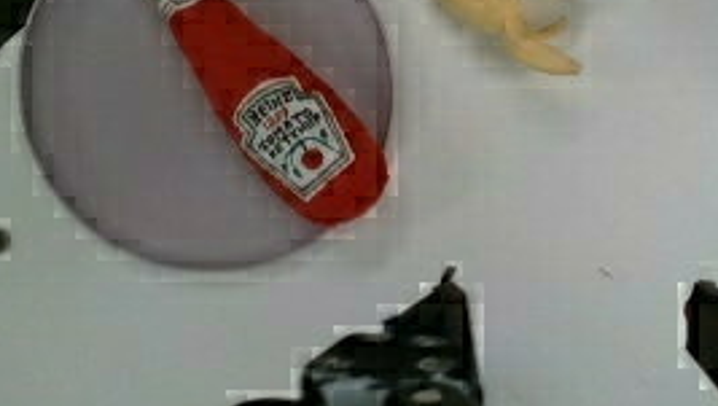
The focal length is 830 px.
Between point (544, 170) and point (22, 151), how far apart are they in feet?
1.17

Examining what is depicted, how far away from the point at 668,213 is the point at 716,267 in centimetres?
5.1

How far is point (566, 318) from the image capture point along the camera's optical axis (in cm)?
57.5

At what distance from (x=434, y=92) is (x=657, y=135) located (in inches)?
6.30

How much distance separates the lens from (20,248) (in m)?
0.58

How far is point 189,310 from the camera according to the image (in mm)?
579

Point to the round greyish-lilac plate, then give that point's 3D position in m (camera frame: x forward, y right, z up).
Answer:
[95, 176], at (0.558, -0.172, 0.018)

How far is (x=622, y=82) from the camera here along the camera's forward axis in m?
0.56

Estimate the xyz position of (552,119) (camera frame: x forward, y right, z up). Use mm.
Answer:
(568, 135, 58)

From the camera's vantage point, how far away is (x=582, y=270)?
1.880 feet

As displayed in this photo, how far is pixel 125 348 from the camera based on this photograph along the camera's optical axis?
0.58 m

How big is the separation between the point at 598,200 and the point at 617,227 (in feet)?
0.07

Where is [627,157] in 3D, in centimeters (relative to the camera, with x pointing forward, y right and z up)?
(56.9, 18.8, 3.2)

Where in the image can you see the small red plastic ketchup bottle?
[262, 116]

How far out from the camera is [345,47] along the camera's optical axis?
54.8 centimetres

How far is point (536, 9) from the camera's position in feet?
1.80
